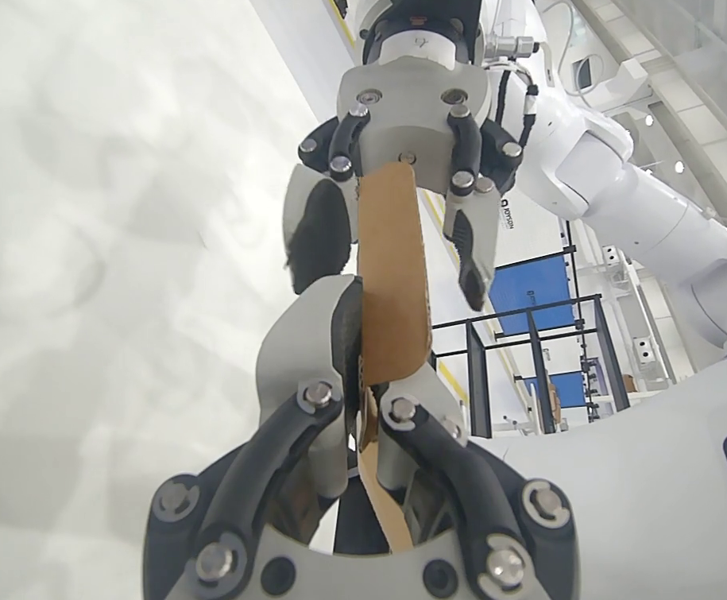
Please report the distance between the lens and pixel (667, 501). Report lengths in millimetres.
348 millimetres
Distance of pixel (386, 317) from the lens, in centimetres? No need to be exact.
11 centimetres
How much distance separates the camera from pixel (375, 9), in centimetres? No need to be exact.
20 centimetres
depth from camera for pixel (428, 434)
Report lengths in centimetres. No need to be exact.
8 centimetres
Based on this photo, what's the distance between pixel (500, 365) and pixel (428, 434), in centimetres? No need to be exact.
443 centimetres
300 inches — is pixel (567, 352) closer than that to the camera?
Yep
